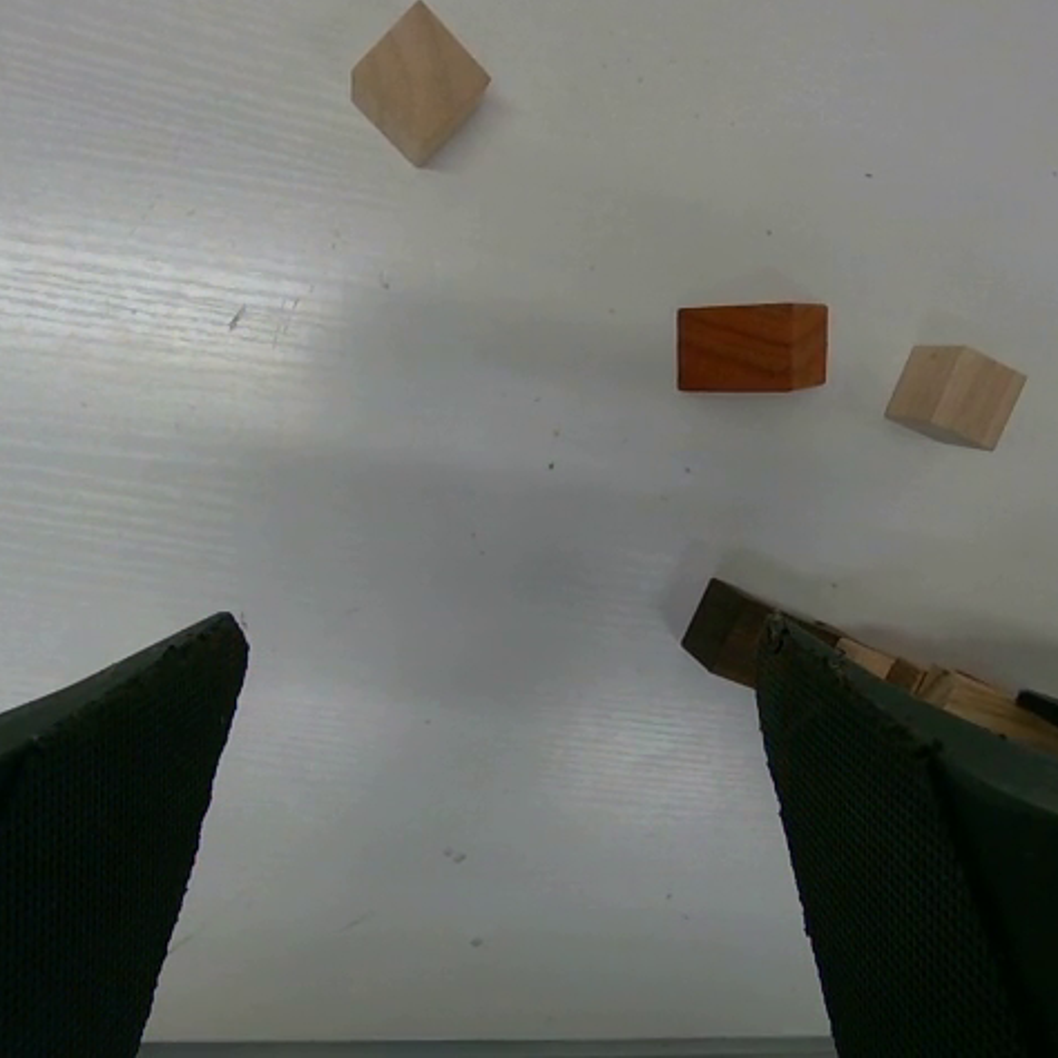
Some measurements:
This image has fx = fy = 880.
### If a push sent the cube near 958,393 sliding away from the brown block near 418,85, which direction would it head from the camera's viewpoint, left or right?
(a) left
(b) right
b

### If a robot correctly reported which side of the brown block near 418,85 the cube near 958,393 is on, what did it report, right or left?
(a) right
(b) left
a

